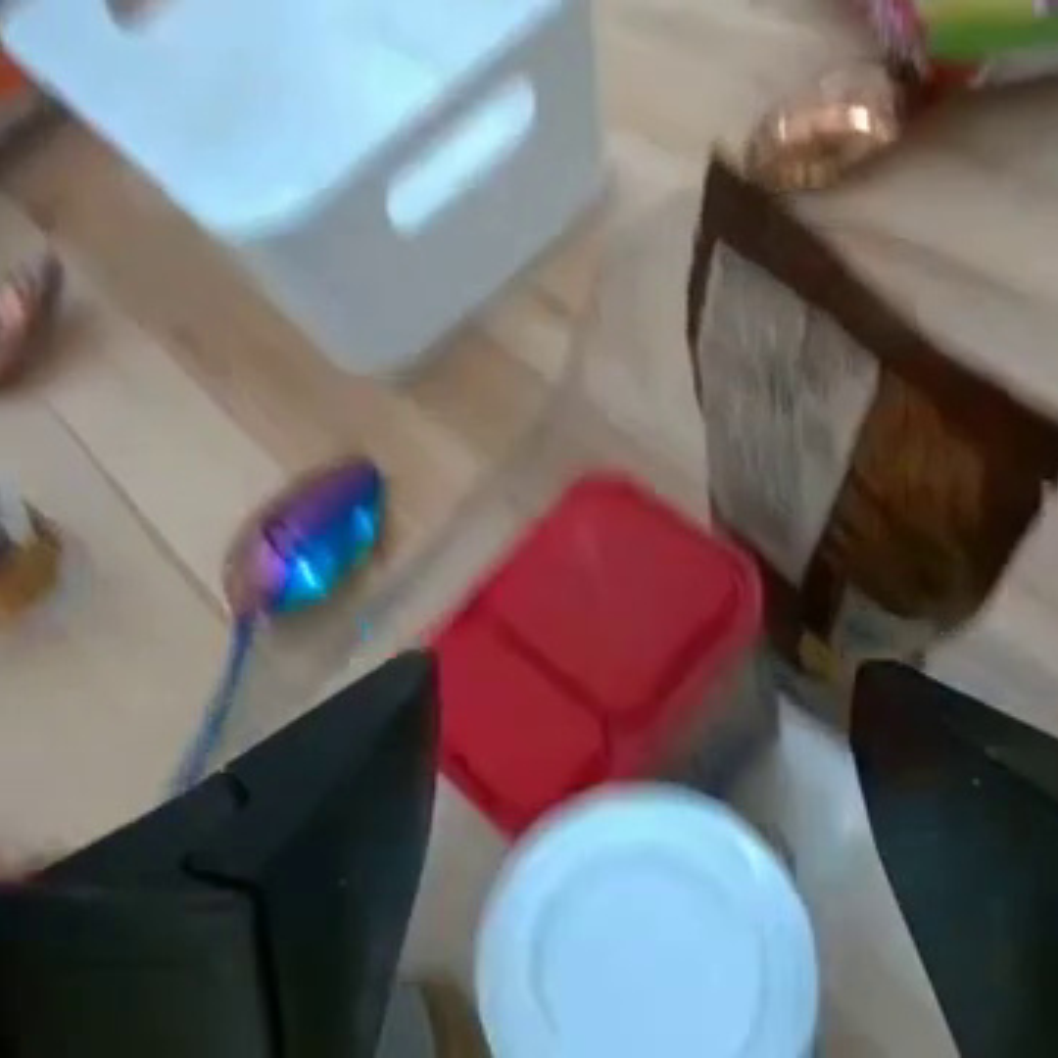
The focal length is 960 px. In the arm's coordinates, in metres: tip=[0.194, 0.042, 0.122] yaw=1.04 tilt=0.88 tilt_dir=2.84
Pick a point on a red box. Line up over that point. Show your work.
Red box: at (598, 659)
Spot straight below the gripper: (762, 878)
Offset right in the image ≈ -0.018 m
Offset up in the image ≈ 0.025 m
Image right, in the arm's axes = (cos(yaw), sin(yaw)) = (cos(1.04), sin(1.04)) = (0.506, 0.862)
Image up, in the arm's axes = (-sin(yaw), cos(yaw)) = (-0.862, 0.506)
Move = offset right × image right + offset up × image up = -0.018 × (0.506, 0.862) + 0.025 × (-0.862, 0.506) = (-0.031, -0.003) m
New position = tip + move = (0.194, 0.042) + (-0.031, -0.003) = (0.163, 0.039) m
Length of the move = √((-0.031)² + (-0.003)²) = 0.031 m
Lined up to begin with (within 0.02 m)? 0.031 ≥ 0.02, so no
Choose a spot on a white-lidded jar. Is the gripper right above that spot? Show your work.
White-lidded jar: at (645, 938)
Spot straight below the gripper: (762, 878)
Offset right in the image ≈ -0.007 m
Offset up in the image ≈ -0.023 m
Image right, in the arm's axes = (cos(yaw), sin(yaw)) = (cos(1.04), sin(1.04)) = (0.506, 0.862)
Image up, in the arm's axes = (-sin(yaw), cos(yaw)) = (-0.862, 0.506)
Move = offset right × image right + offset up × image up = -0.007 × (0.506, 0.862) + (-0.023) × (-0.862, 0.506) = (0.016, -0.018) m
New position = tip + move = (0.194, 0.042) + (0.016, -0.018) = (0.210, 0.024) m
Length of the move = √(0.016² + (-0.018)²) = 0.024 m
Lined up (within 0.02 m)? 0.024 ≥ 0.02, so no
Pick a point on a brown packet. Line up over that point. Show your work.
Brown packet: at (865, 445)
Spot straight below the gripper: (762, 878)
Offset right in the image ≈ 0.032 m
Offset up in the image ≈ 0.056 m
Image right, in the arm's axes = (cos(yaw), sin(yaw)) = (cos(1.04), sin(1.04)) = (0.506, 0.862)
Image up, in the arm's axes = (-sin(yaw), cos(yaw)) = (-0.862, 0.506)
Move = offset right × image right + offset up × image up = 0.032 × (0.506, 0.862) + 0.056 × (-0.862, 0.506) = (-0.032, 0.056) m
New position = tip + move = (0.194, 0.042) + (-0.032, 0.056) = (0.162, 0.098) m
Length of the move = √((-0.032)² + 0.056²) = 0.064 m
Lined up to begin with (within 0.02 m)? 0.064 ≥ 0.02, so no
